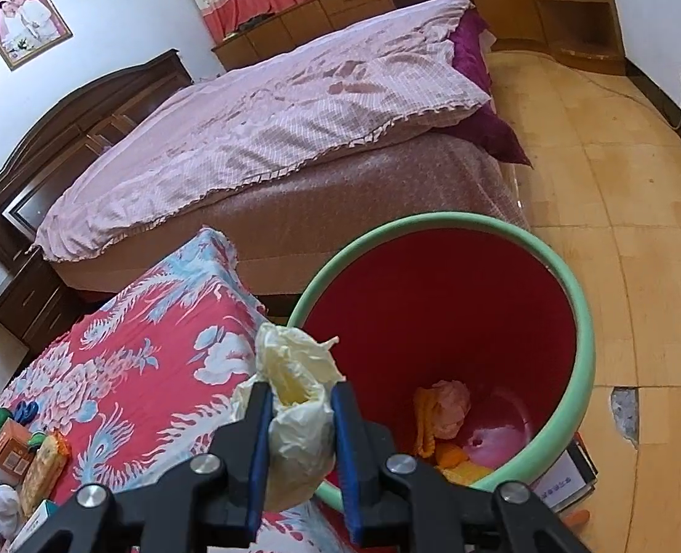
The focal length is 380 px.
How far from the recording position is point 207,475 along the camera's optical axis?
70 millimetres

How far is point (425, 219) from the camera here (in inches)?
12.48

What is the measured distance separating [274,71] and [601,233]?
1551 mm

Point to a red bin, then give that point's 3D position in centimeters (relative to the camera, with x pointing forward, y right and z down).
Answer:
(578, 301), at (20.4, 15.1, 1.3)

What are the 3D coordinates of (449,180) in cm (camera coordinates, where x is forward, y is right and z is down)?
(62.3, 19.0, -16.6)

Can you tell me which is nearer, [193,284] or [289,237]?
[193,284]

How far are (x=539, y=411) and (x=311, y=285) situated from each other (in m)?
0.276

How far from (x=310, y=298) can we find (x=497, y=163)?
0.525 metres

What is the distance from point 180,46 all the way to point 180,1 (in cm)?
53.4

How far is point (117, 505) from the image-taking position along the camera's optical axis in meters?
0.059

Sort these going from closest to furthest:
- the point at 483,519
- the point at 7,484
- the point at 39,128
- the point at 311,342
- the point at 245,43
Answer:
1. the point at 483,519
2. the point at 311,342
3. the point at 7,484
4. the point at 39,128
5. the point at 245,43

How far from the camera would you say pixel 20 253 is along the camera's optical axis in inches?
61.26

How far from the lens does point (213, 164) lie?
0.876 m

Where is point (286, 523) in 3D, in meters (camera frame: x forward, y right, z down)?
(0.163, -0.025, 0.127)

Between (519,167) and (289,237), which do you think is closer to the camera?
(289,237)

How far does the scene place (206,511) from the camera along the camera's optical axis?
6.4 centimetres

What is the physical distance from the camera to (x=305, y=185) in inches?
28.25

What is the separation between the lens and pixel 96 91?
76.49 inches
